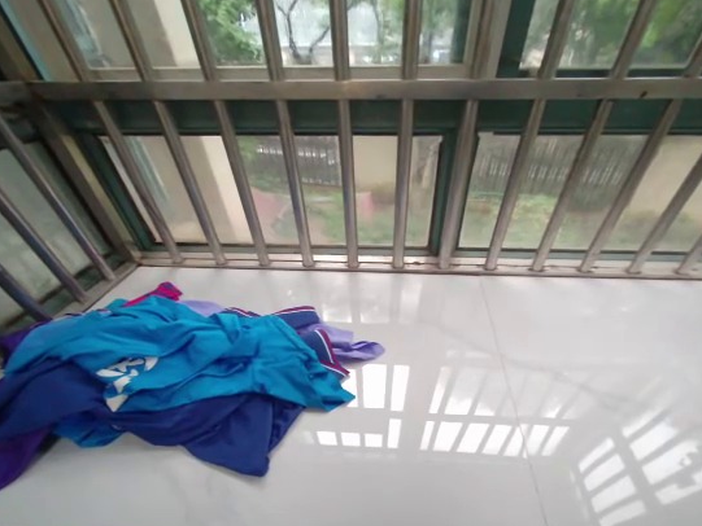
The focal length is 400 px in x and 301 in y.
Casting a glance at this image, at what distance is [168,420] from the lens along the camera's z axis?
48.4 centimetres

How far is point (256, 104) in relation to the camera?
2.484 feet

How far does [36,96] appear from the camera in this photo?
74.5 centimetres

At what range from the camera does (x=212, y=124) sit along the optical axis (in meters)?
0.794

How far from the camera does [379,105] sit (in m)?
0.740

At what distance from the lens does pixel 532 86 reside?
0.671 meters

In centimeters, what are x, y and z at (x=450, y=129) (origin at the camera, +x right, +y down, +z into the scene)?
(17.9, -30.2, 78.9)

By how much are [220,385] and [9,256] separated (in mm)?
1638

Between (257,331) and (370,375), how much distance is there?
76.2cm

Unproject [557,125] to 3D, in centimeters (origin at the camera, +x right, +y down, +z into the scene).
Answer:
(33.3, -28.4, 70.8)

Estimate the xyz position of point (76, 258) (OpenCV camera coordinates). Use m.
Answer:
(-0.552, -0.003, 0.862)

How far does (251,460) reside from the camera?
444 mm

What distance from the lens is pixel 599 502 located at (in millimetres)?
1345

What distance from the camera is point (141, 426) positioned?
48.6cm

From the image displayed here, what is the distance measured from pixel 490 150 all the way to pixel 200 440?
835 mm
